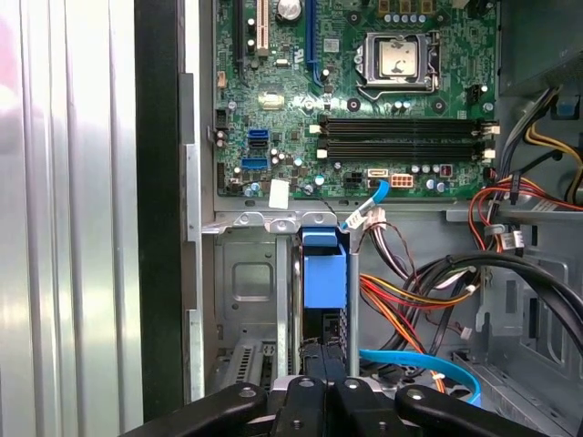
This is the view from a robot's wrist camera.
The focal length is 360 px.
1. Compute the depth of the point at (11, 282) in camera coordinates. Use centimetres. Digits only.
33.2
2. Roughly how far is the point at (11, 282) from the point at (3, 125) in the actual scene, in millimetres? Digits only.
146
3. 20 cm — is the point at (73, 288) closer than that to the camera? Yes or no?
No.
